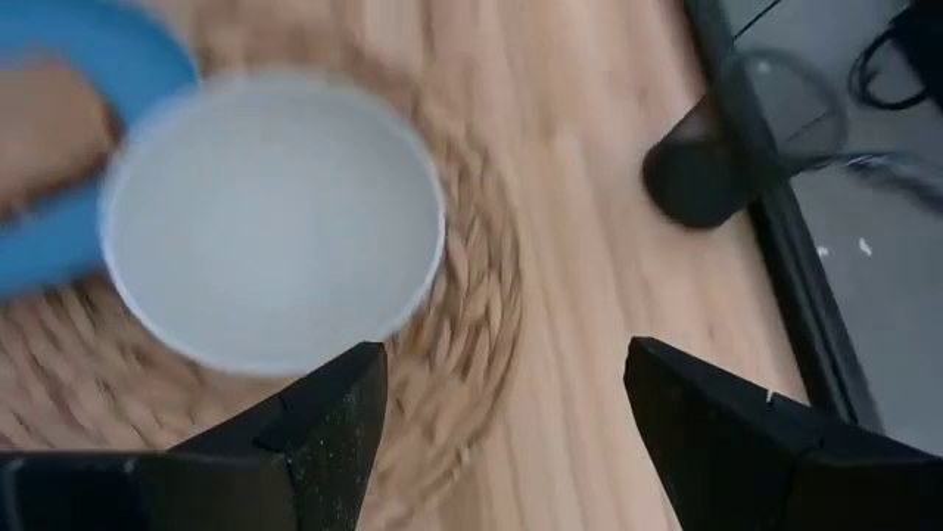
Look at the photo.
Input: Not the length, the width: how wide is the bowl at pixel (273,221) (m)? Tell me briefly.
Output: The bowl at pixel (273,221) is approximately 0.150 m in width.
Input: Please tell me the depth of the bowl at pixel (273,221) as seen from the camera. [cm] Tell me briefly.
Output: From where the picture was taken, the bowl at pixel (273,221) is about 25.7 cm away.
